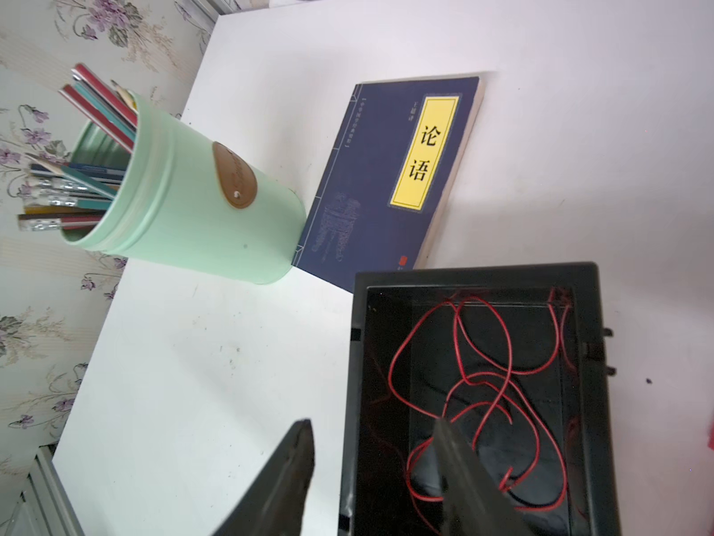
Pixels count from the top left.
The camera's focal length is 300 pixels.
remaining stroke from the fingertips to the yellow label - 0.195 m
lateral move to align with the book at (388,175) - right by 0.017 m
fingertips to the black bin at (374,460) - 0.096 m
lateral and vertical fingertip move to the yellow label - right by 0.041 m; up by 0.043 m
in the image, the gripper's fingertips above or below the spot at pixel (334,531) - above
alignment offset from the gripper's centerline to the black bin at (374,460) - right by 0.003 m; down by 0.084 m
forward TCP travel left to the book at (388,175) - 0.207 m
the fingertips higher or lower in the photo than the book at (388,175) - lower
